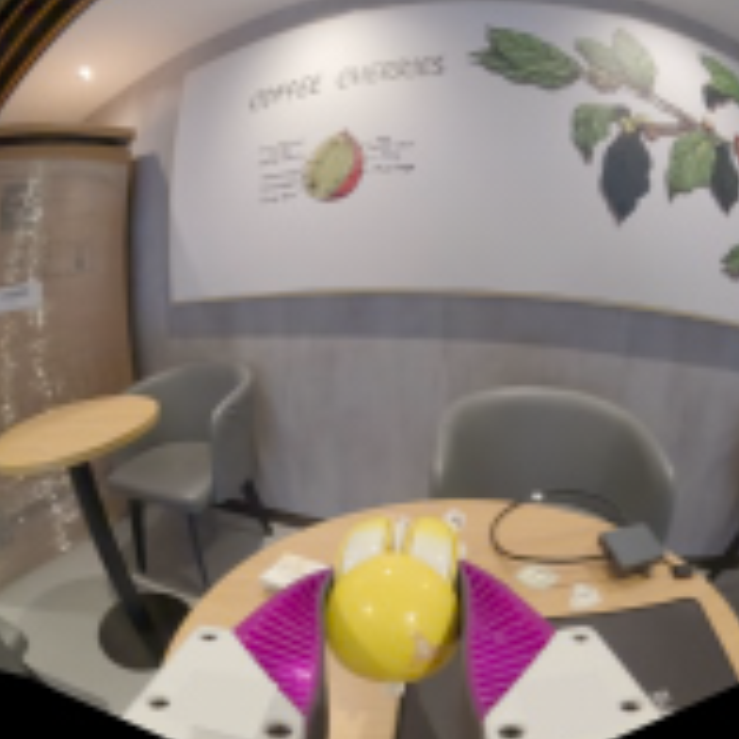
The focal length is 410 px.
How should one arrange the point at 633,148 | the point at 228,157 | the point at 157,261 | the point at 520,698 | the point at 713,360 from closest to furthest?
the point at 520,698 < the point at 633,148 < the point at 713,360 < the point at 228,157 < the point at 157,261

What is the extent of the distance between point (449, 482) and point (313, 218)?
3.313 feet

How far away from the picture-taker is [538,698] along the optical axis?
6.0 cm

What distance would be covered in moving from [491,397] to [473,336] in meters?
0.285

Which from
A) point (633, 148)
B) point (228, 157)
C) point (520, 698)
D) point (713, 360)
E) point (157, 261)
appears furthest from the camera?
point (157, 261)

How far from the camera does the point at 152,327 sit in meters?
1.820

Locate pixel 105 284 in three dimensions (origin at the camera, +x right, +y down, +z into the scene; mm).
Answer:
(-1247, -442, 1630)

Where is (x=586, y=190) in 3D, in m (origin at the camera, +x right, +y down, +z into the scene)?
(0.644, -0.572, 1.049)

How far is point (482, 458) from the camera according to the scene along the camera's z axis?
1.046 m

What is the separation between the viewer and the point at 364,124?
123.0 centimetres

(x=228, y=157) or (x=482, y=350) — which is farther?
(x=228, y=157)

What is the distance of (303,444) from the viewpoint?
65.07 inches

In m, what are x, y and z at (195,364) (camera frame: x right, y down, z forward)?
(-0.752, -0.037, 1.674)

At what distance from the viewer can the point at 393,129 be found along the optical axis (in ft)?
3.955

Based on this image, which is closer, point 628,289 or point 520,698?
point 520,698

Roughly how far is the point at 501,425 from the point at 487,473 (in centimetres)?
13.6

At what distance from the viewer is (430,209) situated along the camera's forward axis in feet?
4.061

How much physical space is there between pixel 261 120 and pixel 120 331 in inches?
46.42

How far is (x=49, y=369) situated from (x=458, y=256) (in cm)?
171.7

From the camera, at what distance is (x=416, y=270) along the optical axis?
1305 mm

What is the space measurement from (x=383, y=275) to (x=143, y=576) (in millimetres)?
1568

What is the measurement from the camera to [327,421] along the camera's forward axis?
1.588 metres

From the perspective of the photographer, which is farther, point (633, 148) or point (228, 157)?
point (228, 157)
